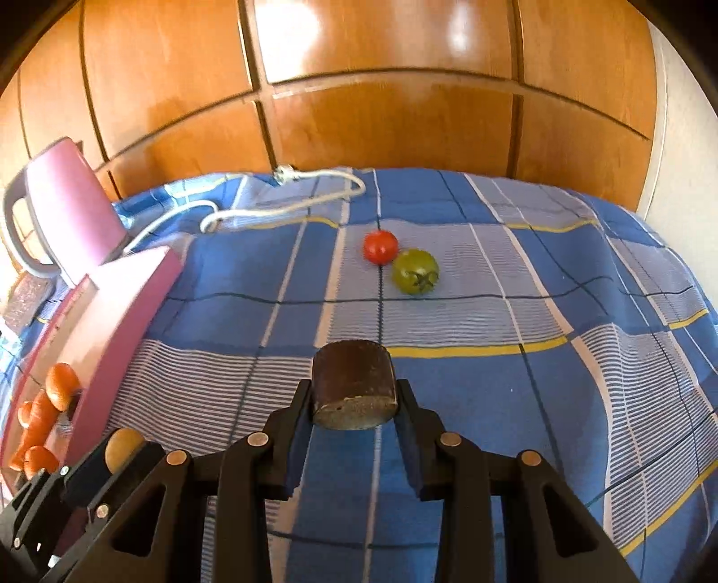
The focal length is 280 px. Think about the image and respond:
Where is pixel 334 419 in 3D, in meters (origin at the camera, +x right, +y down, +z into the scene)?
(-0.007, 0.042, 0.102)

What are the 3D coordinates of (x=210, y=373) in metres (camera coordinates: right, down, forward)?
(-0.095, 0.040, 0.163)

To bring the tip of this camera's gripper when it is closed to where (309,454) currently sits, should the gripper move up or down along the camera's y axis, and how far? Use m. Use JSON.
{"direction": "down", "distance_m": 0.034}

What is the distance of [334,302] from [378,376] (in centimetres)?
10.9

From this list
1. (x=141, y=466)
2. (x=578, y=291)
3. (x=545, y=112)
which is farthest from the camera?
(x=545, y=112)

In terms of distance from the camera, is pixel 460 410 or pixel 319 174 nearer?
pixel 460 410

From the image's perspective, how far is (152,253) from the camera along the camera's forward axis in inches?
8.94

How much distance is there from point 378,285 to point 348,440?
0.118 m

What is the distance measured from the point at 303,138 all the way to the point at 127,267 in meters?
0.307

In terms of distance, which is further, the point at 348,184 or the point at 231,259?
the point at 348,184

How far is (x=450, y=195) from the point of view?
0.979 ft

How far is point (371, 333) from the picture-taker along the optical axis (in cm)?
17.7

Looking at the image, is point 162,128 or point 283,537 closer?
point 283,537

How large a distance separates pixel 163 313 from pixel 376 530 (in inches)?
9.27

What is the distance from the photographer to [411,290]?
0.187 metres

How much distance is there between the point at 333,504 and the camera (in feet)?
0.342

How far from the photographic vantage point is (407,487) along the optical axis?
0.107m

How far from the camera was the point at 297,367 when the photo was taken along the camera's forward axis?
0.538 feet

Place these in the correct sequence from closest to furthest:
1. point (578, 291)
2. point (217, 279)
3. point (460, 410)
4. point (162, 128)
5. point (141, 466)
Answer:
point (141, 466) → point (460, 410) → point (578, 291) → point (217, 279) → point (162, 128)

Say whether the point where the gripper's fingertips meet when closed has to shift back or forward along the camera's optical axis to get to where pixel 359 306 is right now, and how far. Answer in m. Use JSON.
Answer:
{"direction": "forward", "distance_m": 0.066}

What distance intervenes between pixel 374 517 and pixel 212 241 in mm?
288

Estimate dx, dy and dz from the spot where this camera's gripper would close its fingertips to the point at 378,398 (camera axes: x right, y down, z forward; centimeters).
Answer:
(0.8, -0.6, -3.4)

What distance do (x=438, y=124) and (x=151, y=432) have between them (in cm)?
47.9

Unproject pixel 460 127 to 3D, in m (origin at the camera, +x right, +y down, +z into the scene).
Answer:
(0.160, -0.278, 0.322)

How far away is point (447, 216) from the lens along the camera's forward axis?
0.880 ft

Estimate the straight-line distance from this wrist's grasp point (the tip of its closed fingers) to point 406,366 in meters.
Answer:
0.041

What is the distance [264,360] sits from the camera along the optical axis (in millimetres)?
169
